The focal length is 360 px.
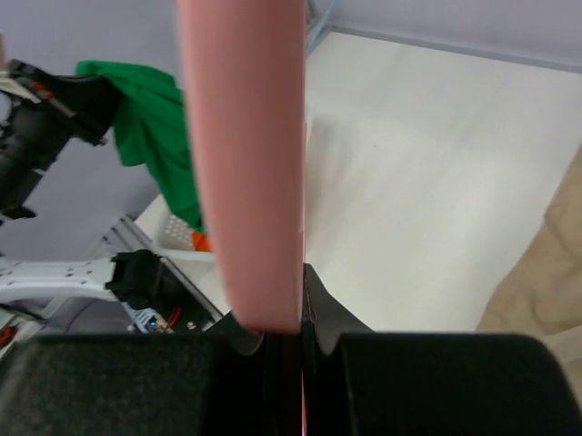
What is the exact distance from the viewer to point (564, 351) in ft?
1.379

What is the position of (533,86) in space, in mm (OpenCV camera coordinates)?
(422, -239, 623)

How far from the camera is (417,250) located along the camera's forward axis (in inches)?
22.09

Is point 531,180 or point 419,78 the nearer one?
point 531,180

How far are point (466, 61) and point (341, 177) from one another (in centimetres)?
34.9

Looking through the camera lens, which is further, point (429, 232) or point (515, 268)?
point (429, 232)

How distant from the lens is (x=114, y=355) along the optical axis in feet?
0.106

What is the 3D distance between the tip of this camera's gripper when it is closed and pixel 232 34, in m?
0.115

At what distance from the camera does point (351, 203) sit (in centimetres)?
64.8

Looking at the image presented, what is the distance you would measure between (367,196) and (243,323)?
584 mm

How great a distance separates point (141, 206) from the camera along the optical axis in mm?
905

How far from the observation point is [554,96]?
1.965ft

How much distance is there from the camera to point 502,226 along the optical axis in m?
0.530

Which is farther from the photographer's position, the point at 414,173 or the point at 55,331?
the point at 55,331

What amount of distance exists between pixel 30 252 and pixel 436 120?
2.913 feet

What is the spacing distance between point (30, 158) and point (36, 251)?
0.518 metres

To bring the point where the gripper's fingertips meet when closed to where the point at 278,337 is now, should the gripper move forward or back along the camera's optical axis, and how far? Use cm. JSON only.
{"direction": "back", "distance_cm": 7.6}

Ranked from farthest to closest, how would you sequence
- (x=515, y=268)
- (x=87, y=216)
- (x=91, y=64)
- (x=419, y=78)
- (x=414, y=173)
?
(x=87, y=216) → (x=419, y=78) → (x=414, y=173) → (x=515, y=268) → (x=91, y=64)

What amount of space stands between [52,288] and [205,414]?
647 millimetres

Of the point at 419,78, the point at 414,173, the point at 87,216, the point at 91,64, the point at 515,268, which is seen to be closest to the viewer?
the point at 91,64

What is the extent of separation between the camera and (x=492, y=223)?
1.762 feet

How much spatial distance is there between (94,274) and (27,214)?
0.185 meters

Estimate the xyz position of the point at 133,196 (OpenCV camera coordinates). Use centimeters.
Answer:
(-39.9, -6.2, 87.6)

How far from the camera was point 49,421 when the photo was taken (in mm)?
29

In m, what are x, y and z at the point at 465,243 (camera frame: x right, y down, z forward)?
(0.259, 0.033, 0.538)

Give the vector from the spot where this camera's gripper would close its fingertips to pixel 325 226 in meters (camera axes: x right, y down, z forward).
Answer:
(0.057, -0.011, 0.496)

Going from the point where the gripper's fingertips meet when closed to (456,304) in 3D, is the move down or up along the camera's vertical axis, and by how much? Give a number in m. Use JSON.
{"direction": "down", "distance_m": 0.098}
